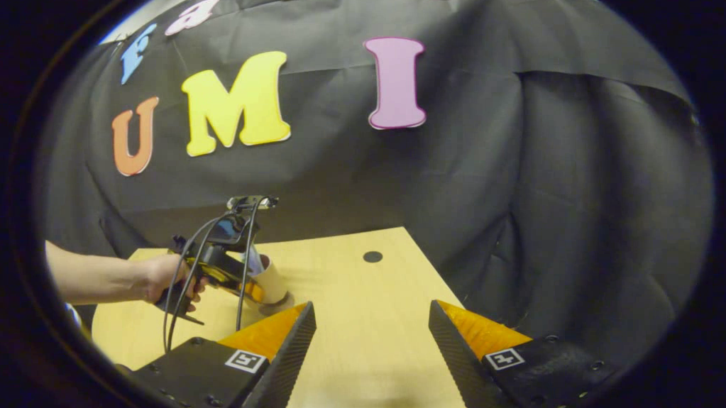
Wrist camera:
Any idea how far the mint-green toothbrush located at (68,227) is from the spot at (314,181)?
not in view
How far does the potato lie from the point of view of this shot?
not found
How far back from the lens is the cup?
approximately 41.3 cm
